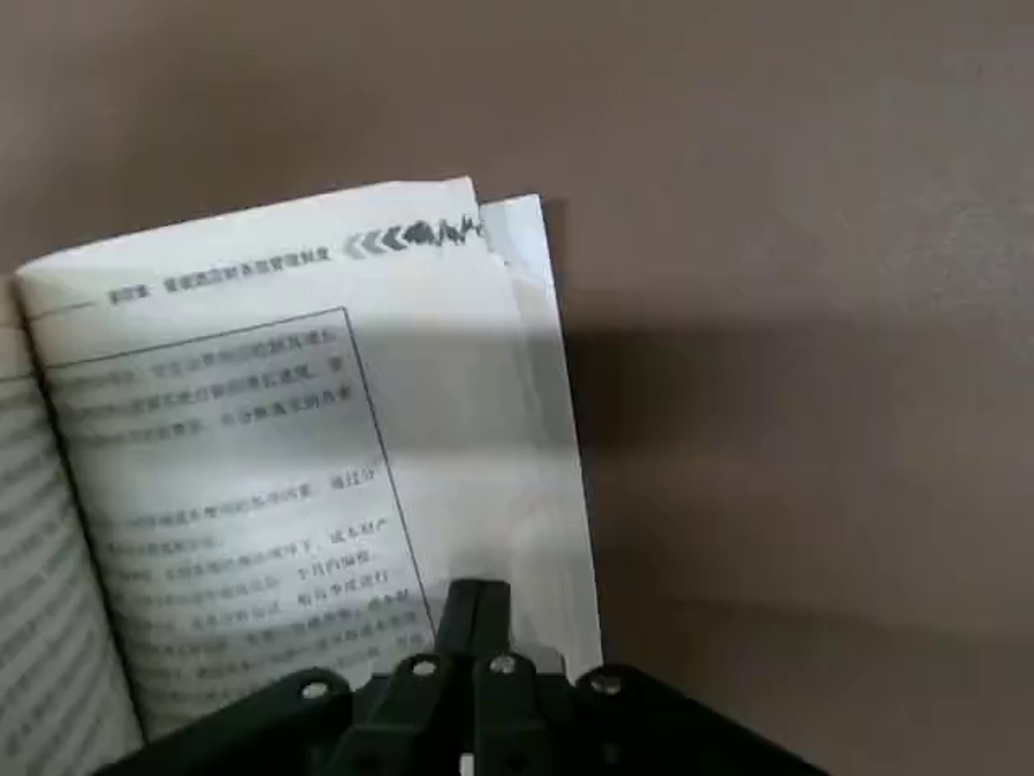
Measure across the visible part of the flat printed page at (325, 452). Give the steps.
True size ≈ 12.5 cm
Edge pixels: (78, 490), (571, 415)
Size in pixels = √((571 − 78)² + (490 − 415)²) = 499 px
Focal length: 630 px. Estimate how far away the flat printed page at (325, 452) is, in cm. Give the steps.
Distance = focal length × true size ÷ size in pixels = 630 × 12.5 ÷ 499 = 15.8 cm
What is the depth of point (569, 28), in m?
0.14
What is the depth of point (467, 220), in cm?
14.4
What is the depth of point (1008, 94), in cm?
11.2
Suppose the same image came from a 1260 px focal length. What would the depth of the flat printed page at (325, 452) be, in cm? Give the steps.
Distance = focal length × true size ÷ size in pixels = 1260 × 12.5 ÷ 499 = 31.6 cm
